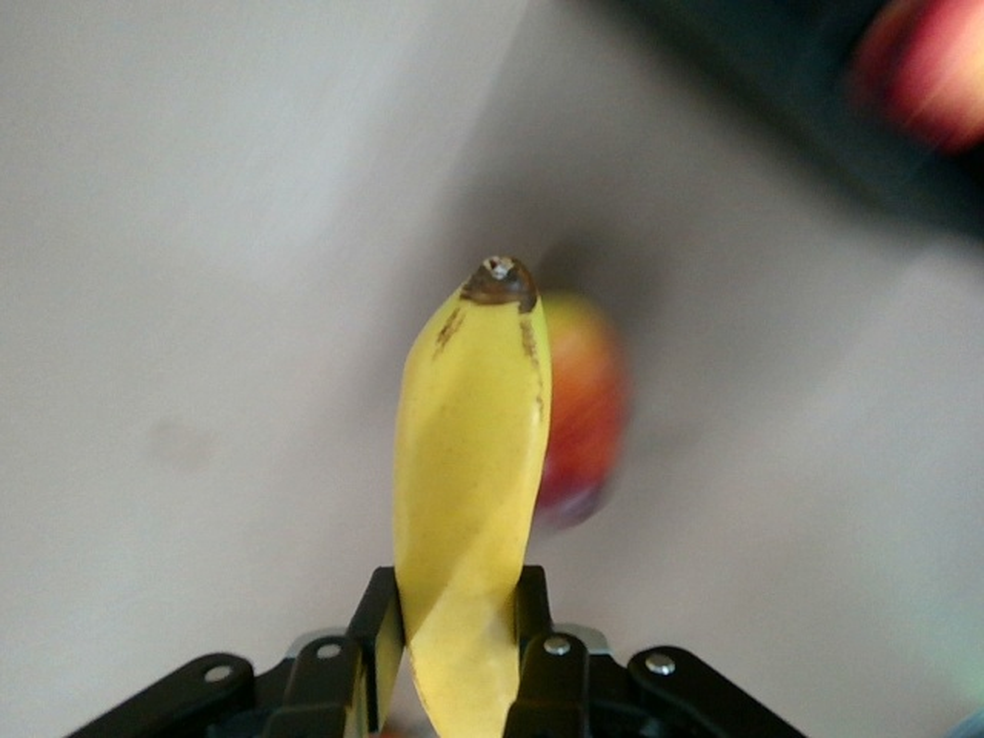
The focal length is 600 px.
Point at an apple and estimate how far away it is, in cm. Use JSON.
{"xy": [589, 408], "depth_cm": 28.7}
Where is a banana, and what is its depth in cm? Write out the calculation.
Pixel: (472, 415)
Edges: (395, 491), (534, 501)
Apparent size = √((534 − 395)² + (501 − 491)²) = 139 px
Physical size ≈ 3.4 cm
Depth = focal length × physical size ÷ apparent size = 600 × 3.4 ÷ 139 = 14.7 cm
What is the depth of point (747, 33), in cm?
27.7
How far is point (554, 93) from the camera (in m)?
0.282
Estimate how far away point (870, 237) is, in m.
0.331
